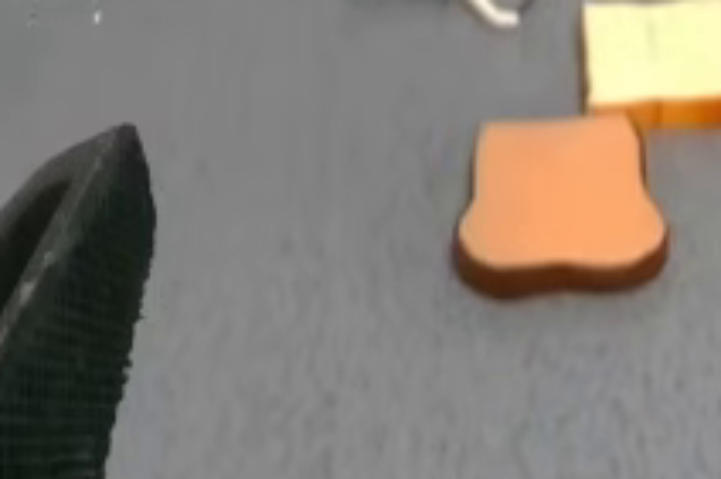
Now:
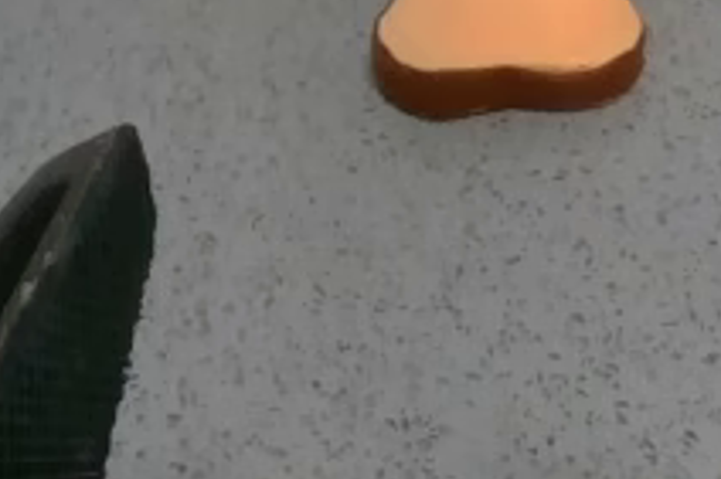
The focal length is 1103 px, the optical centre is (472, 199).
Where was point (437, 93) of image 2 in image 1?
[504, 281]
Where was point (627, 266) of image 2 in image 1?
[653, 425]
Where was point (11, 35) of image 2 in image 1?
[165, 226]
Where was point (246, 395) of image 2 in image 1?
out of view
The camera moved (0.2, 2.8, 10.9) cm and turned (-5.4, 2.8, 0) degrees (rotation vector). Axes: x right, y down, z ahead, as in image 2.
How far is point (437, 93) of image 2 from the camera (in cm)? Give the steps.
Same point in image 1: (504, 281)
Lens distortion: small
With the camera's turn undone = (504, 281) rotated by (5.4, -2.8, 0) degrees = (450, 177)
Shift in y = 177 - 93 = 84 px
Pixels from centre = 177 - 199 = -22 px
Depth = (focal length * move down - pixels from centre * move ahead) / shift = (1103 * 2.8 - (-22) * 10.9) / 84 = (3088.4 - (-239.8)) / 84 = 3328.2 / 84 = 39.6 cm
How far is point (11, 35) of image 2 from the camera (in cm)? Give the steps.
Same point in image 1: (165, 226)
Lens distortion: small
With the camera's turn undone = (165, 226) rotated by (5.4, -2.8, 0) degrees = (105, 122)
Shift in x = 105 - 11 = 94 px
Pixels from centre = 105 - 472 = -367 px
Depth = (focal length * move right - pixels from centre * move ahead) / shift = (1103 * 0.2 - (-367) * 10.9) / 94 = (220.6 - (-4000.3)) / 94 = 4220.9 / 94 = 44.9 cm
